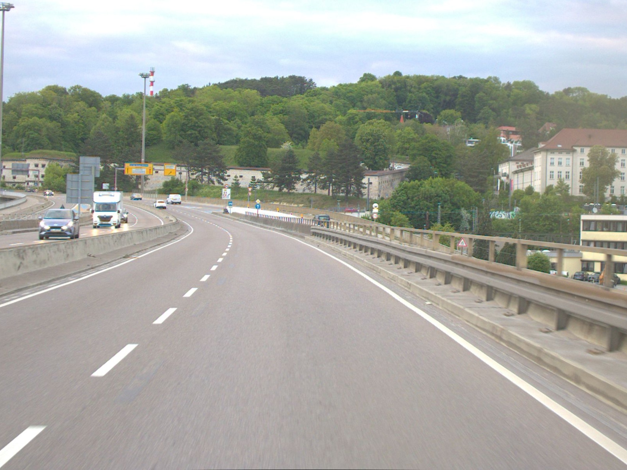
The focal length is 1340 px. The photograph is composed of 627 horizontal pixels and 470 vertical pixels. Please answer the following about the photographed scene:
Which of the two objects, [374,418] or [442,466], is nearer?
[442,466]

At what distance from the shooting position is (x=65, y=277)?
1171 inches

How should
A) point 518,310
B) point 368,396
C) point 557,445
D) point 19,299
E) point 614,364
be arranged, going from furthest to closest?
1. point 19,299
2. point 518,310
3. point 614,364
4. point 368,396
5. point 557,445

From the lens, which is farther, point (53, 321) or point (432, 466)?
point (53, 321)

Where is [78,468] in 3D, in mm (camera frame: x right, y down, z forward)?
(-1387, 1369, 7921)

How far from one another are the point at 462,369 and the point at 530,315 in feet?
14.9

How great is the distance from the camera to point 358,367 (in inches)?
516

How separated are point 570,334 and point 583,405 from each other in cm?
429

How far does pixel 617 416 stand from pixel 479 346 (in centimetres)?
521

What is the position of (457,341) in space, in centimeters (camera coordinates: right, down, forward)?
(172, 126, 1602)

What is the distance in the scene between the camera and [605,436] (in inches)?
360

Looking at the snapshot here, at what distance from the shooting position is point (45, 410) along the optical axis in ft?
34.0

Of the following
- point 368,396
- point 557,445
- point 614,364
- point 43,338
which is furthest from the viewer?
point 43,338

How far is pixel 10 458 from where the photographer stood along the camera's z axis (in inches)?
326

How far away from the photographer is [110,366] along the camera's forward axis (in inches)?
514

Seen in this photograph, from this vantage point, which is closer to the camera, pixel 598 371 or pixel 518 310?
pixel 598 371

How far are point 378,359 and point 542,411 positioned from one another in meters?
3.78

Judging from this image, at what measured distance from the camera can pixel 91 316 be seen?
64.0 feet

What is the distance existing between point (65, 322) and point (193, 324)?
6.05 feet

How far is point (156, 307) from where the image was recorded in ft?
69.7

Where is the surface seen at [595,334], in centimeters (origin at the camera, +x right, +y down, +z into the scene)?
(301, 106, 1439)

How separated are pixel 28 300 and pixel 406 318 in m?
7.10

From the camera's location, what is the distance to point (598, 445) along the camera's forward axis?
8.77m
